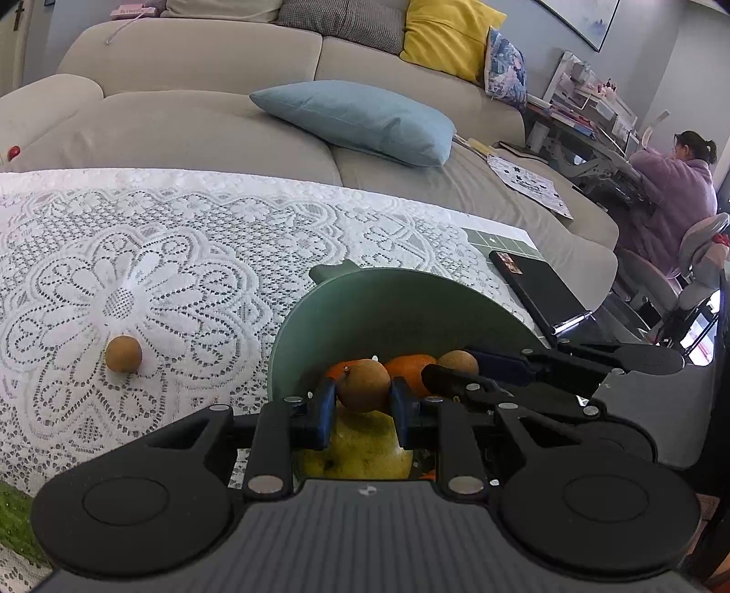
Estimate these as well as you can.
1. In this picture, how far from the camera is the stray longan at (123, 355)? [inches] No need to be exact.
7 in
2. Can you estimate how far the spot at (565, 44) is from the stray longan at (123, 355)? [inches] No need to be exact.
83 in
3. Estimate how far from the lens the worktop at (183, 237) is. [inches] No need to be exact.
12 in
